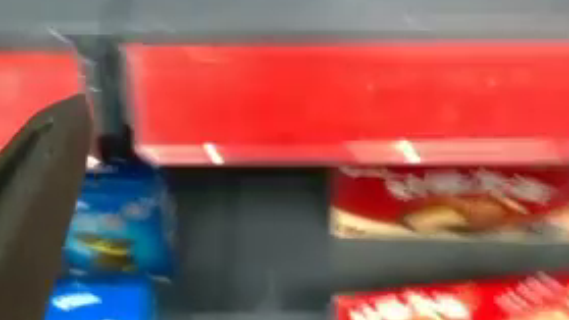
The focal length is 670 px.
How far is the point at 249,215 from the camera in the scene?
2.079ft

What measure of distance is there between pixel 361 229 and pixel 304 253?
2.26 inches

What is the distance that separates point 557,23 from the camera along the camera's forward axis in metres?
0.224

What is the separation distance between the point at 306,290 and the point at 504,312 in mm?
186

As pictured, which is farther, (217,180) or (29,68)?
(217,180)

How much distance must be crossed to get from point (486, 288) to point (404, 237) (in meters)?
0.152

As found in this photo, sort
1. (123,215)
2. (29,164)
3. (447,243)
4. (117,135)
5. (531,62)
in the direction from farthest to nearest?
(447,243) > (123,215) > (117,135) > (531,62) > (29,164)

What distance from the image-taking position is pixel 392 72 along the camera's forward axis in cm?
22.0

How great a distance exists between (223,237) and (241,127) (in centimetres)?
40.2

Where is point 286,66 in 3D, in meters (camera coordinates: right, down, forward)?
(0.001, -0.031, 0.220)

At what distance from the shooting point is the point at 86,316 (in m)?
0.455

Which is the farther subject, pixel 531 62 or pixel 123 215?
pixel 123 215

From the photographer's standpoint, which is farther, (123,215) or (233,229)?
(233,229)

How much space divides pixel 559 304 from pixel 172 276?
322 mm

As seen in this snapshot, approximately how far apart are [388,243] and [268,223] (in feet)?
0.373

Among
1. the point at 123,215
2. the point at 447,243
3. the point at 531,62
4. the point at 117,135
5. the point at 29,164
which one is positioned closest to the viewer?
the point at 29,164

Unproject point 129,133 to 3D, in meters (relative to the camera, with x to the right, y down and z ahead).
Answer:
(-0.057, -0.010, 0.248)

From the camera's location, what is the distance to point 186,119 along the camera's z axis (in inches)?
8.98

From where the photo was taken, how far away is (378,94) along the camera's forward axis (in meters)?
0.224

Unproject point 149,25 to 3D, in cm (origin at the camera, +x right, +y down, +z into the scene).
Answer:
(-4.6, -4.6, 22.8)

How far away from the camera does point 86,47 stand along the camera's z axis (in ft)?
0.750

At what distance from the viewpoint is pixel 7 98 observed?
0.229 meters

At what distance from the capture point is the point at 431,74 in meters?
0.220
